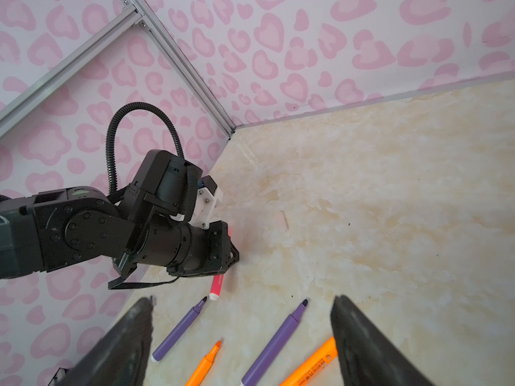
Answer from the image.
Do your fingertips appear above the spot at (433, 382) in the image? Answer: Yes.
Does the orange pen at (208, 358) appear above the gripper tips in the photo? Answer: No.
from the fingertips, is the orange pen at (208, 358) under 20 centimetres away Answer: No.
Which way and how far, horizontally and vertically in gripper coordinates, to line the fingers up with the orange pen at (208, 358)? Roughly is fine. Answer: Left: 2 inches and down: 11 inches.
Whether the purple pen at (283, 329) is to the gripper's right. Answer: Yes.
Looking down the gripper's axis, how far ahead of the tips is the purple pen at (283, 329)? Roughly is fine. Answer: Approximately 5 inches.
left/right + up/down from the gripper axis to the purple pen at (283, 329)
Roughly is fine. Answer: Right: 2 inches and down: 8 inches.
